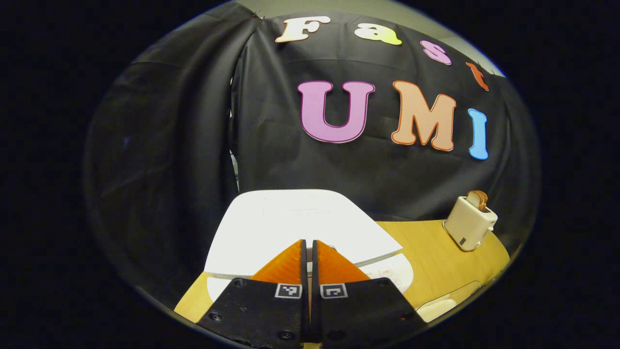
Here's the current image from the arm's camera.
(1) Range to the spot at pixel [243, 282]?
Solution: ~2.5 inches
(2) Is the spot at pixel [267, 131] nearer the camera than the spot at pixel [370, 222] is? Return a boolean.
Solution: false
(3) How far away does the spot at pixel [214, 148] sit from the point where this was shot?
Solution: ~20.7 inches
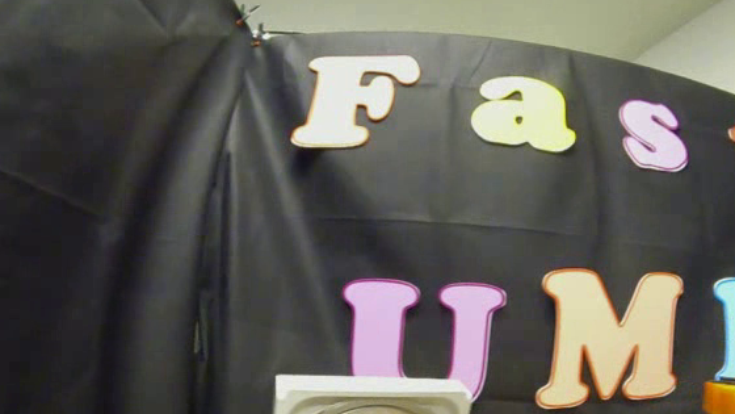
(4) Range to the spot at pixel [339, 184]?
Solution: ~35.7 inches
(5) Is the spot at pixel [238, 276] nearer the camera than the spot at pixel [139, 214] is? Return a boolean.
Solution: false
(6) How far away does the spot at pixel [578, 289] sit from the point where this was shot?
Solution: ~29.7 inches
